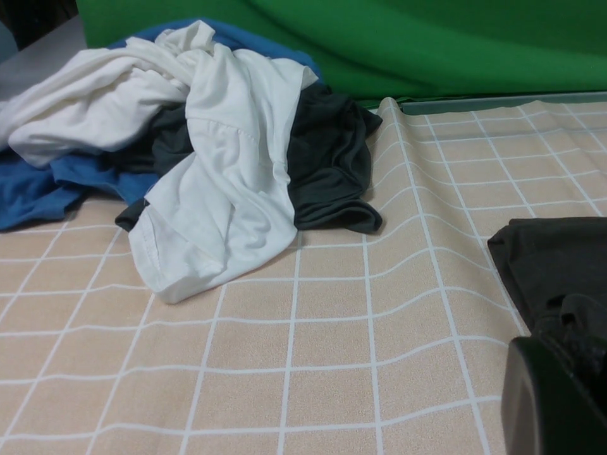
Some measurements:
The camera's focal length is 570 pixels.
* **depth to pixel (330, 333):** 0.338 meters
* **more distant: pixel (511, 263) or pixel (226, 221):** pixel (226, 221)
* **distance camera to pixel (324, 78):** 0.650 meters
